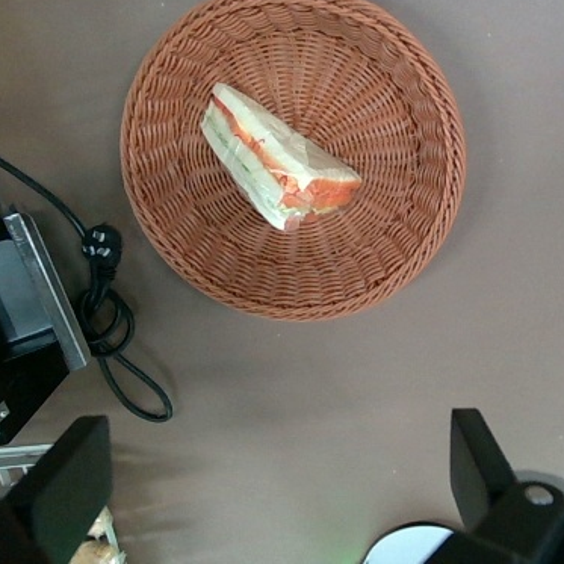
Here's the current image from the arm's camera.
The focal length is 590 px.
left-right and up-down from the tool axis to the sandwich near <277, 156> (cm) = 5.2 to the left, 4.4 up
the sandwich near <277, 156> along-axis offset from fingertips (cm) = 29.3
